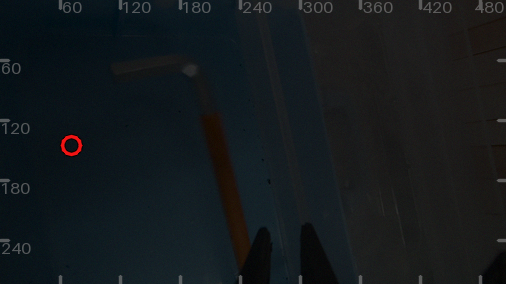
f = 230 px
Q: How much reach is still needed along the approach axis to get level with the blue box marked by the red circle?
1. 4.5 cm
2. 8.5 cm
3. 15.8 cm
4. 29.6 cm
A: 1.
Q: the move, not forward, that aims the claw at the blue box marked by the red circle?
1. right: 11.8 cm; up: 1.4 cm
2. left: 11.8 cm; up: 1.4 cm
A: 2.
